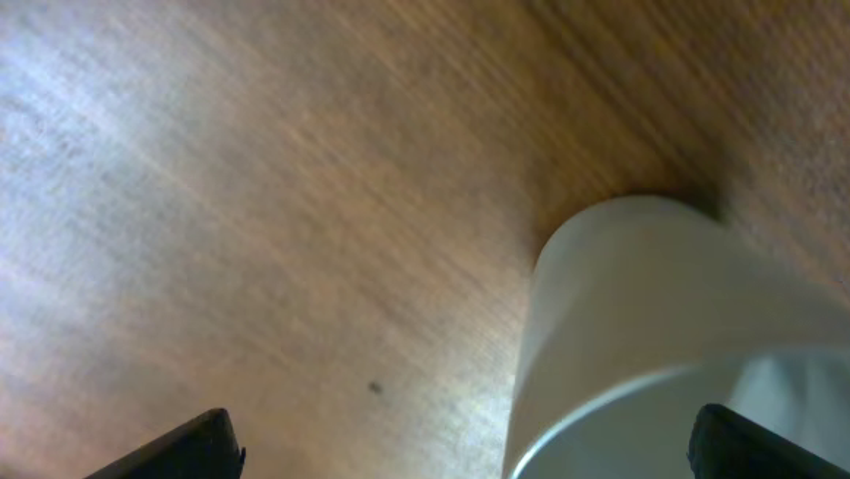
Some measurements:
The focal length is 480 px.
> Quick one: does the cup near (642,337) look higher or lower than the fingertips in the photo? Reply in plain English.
In the photo, the cup near (642,337) appears higher than the fingertips.
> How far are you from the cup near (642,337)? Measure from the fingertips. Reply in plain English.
Estimated at 4.2 cm.
